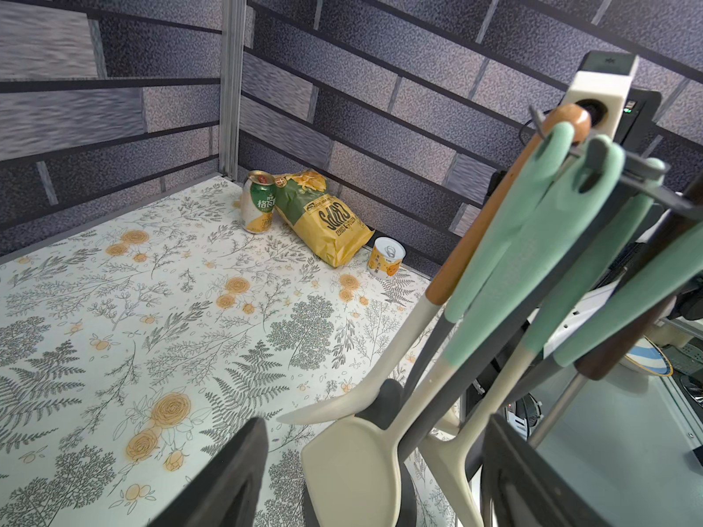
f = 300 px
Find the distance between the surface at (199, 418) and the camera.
37.7cm

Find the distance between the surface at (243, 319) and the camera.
50.1cm

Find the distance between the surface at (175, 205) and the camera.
66.7cm

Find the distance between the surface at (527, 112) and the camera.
57.5cm

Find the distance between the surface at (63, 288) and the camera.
45.4cm

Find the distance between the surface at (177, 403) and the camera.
38.3cm

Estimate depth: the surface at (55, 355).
38.8cm

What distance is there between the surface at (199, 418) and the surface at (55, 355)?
19.1cm

